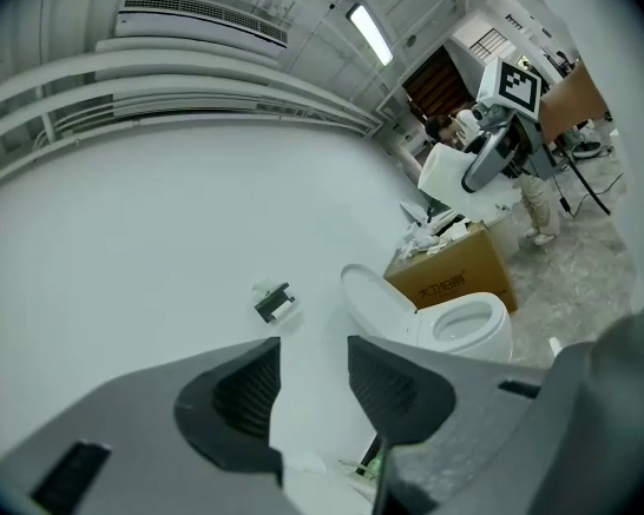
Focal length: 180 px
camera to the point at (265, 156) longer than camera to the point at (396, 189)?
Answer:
nope
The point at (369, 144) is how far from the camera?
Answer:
3.50 m, roughly.
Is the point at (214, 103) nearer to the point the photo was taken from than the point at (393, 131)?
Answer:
yep
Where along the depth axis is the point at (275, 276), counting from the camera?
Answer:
Maybe 0.90 m.
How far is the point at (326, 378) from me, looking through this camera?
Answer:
About 0.80 m from the camera.
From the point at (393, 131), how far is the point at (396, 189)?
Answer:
~2.91 m
